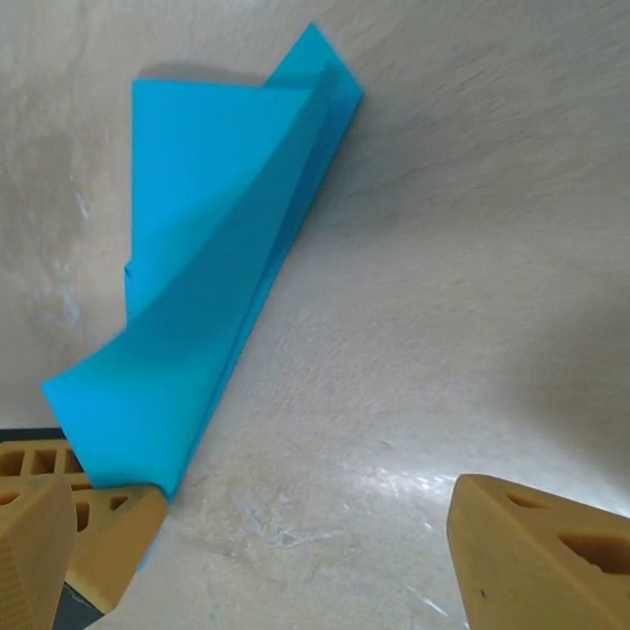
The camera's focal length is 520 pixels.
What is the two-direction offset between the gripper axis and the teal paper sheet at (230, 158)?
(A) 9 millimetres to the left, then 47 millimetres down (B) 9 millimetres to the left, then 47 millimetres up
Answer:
B
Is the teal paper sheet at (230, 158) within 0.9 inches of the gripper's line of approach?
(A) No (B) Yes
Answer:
A
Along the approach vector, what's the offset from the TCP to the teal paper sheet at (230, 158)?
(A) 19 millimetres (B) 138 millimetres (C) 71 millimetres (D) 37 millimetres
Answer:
C
